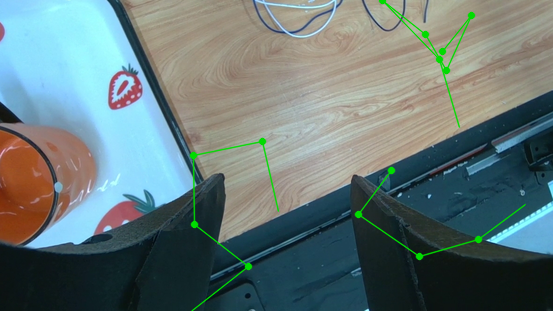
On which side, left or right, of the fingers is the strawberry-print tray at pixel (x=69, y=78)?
left

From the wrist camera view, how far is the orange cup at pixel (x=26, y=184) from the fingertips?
26.5cm

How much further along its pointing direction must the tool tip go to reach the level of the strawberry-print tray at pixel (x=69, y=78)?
14.3cm

